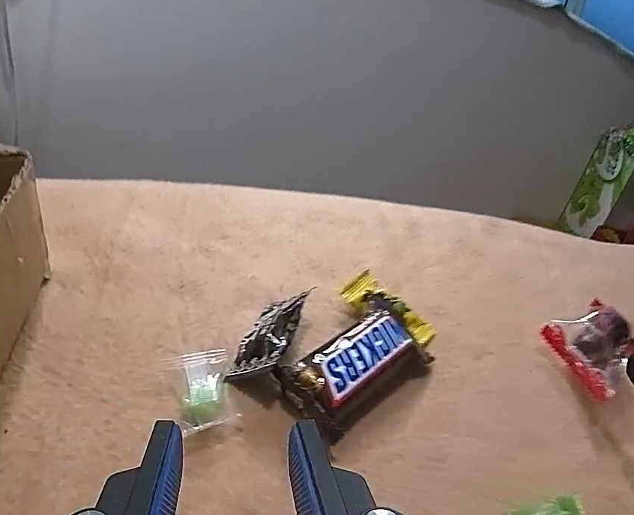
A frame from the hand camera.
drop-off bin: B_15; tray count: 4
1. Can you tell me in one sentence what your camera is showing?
Several wrapped sweets lie scattered on a soft peach-coloured surface in front of my gripper, with part of a cardboard box at the left edge.
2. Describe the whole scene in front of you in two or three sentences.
I see a fuzzy peach-coloured surface with a handful of wrapped sweets on it, including a Snickers bar near the middle. The two dark fingers of my gripper reach in from the bottom, and part of a cardboard box stands on the left. Behind the surface is a plain grey backdrop, with a green and white package partly visible on the right.
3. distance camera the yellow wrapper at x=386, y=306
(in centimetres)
21.7
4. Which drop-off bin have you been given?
Bin B_15
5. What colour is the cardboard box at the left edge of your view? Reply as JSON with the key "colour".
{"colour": "brown"}
